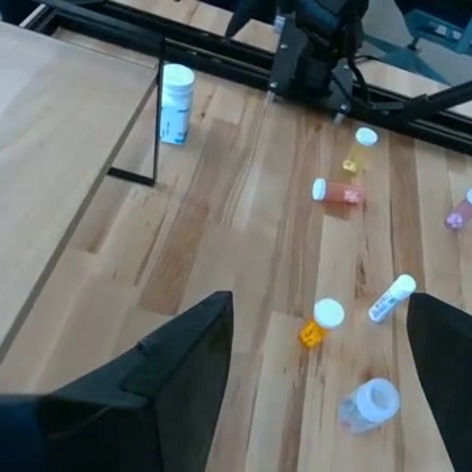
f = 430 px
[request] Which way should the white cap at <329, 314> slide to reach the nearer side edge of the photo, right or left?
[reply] Right
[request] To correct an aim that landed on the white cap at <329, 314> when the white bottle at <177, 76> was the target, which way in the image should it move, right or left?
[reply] Left
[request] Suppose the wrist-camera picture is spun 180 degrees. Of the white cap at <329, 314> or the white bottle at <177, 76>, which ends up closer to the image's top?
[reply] The white cap
